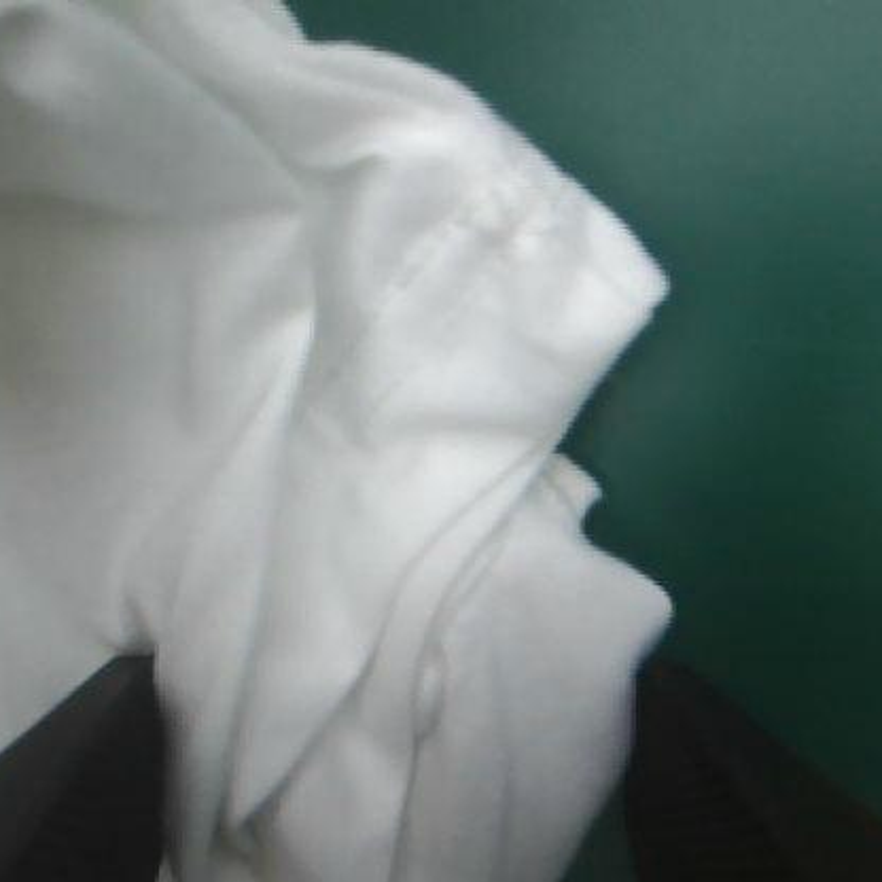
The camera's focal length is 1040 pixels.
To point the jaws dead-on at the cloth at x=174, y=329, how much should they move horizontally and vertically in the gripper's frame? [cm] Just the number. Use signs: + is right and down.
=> (-2.6, -4.5)
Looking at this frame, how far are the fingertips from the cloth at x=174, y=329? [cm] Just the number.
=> 5.4
